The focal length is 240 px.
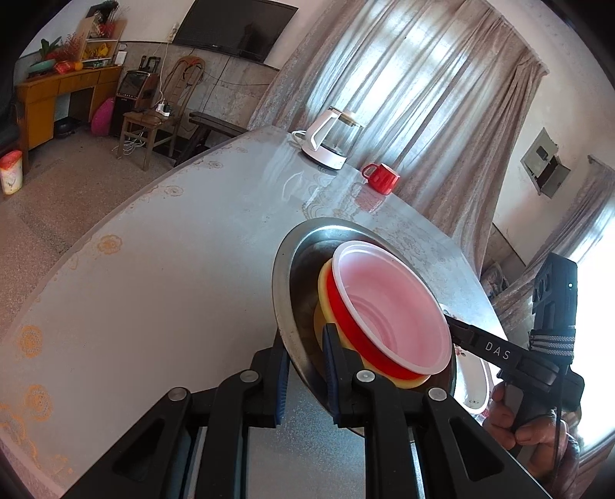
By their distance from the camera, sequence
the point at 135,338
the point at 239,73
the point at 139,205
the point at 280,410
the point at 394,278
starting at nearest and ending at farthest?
the point at 280,410 < the point at 135,338 < the point at 394,278 < the point at 139,205 < the point at 239,73

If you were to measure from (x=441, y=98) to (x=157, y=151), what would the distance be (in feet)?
8.055

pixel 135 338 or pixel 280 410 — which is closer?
pixel 280 410

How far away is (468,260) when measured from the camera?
1.800m

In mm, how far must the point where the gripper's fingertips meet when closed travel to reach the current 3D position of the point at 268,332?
78

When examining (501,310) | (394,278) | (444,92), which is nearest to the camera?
(394,278)

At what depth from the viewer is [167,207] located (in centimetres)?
23.4

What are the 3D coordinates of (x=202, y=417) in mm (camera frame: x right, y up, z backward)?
(-34, -49, -61)

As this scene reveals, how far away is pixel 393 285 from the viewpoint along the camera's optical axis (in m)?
0.190

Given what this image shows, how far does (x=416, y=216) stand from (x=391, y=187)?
0.181 meters

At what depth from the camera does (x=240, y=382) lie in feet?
0.236

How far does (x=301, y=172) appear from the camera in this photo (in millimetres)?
510

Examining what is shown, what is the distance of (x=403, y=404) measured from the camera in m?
0.067

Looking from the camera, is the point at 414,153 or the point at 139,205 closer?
the point at 139,205

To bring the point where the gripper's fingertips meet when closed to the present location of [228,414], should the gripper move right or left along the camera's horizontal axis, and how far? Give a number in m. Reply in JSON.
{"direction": "left", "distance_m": 0.022}

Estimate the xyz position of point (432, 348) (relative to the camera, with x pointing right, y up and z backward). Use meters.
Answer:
(0.093, -0.059, -0.148)

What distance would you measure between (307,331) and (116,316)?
0.145 m

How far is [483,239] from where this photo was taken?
171.3 cm

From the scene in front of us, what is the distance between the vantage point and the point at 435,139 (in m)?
1.489

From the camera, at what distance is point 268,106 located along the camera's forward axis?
150.5 centimetres

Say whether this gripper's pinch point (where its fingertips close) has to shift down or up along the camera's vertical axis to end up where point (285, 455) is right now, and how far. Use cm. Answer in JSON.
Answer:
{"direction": "down", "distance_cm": 9.9}

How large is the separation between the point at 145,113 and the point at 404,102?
6.744 feet

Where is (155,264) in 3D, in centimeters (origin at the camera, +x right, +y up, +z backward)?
(-13.5, 0.3, -18.2)

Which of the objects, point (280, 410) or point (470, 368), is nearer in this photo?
point (280, 410)

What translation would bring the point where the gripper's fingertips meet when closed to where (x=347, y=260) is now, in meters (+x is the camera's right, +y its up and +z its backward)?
(0.030, 0.041, -0.035)

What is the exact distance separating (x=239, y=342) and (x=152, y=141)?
1952 mm

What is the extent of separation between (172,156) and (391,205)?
1.965 metres
